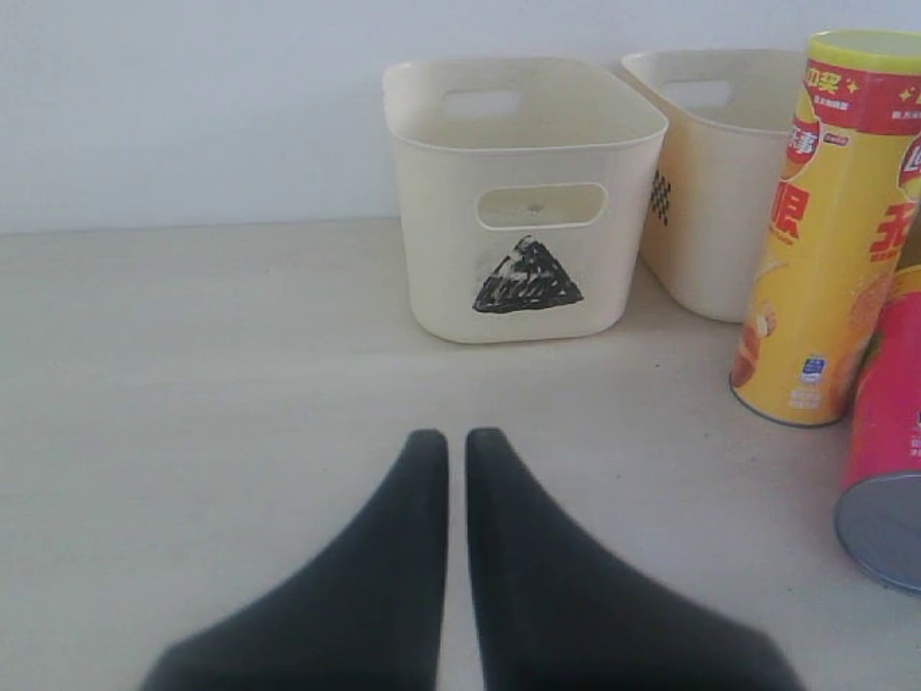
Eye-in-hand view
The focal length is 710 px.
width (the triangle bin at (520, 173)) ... 15 cm.
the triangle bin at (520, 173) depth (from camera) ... 41 cm.
